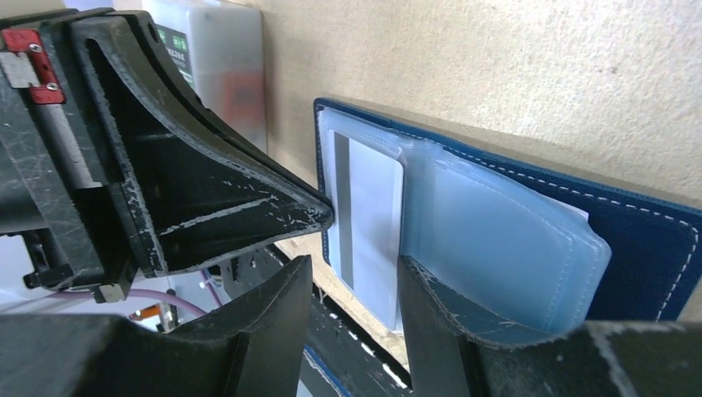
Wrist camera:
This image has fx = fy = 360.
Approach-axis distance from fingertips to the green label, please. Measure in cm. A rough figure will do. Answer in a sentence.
Depth-wise, along the approach, the green label lies in front of the fingers by 12 cm.
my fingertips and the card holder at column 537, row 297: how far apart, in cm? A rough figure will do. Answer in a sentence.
The card holder at column 537, row 297 is located 7 cm from the end effector's fingertips.
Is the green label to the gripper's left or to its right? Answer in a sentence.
Relative to my fingers, the green label is on my left.
